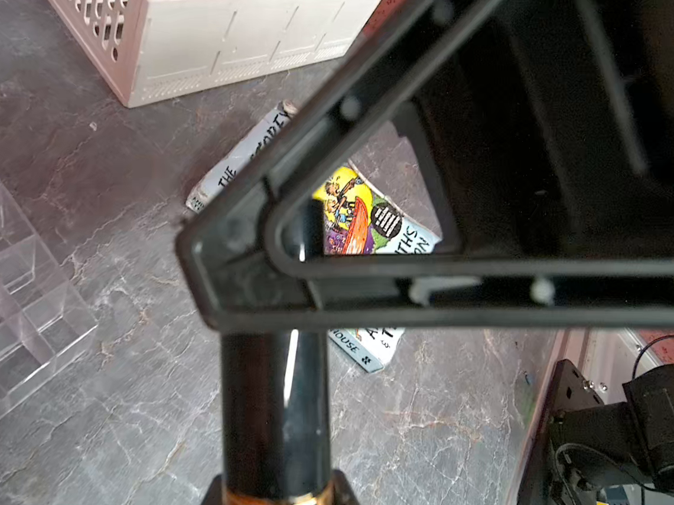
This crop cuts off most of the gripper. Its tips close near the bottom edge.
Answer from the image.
How far forward along the gripper's axis does the organizer at <195, 0> sit relative to the gripper's fingertips? Roughly is fine. Tell me briefly.
Answer:
Something like 260 mm.
which way to nudge the arm for the organizer at <195, 0>, left or right
Tell me briefly.
Answer:
Left, no doubt.
Which direction, up or down in its own view, must the hand go to point right at the organizer at <195, 0>? Tell me briefly.
Answer:
Direction: up.
